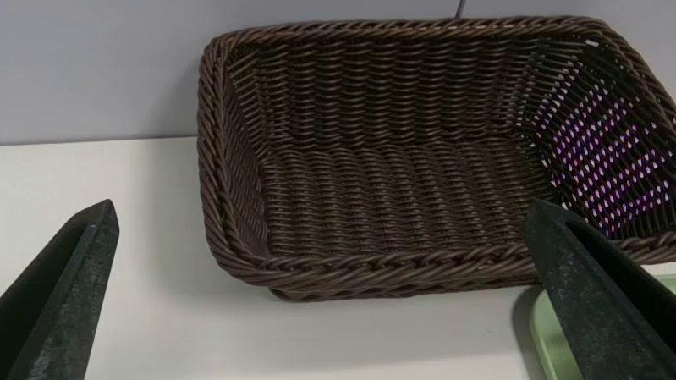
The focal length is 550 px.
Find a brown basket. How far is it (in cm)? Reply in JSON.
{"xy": [440, 159], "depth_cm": 43.7}
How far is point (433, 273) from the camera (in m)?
0.279
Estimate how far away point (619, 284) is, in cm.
9.3
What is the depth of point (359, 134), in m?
0.438
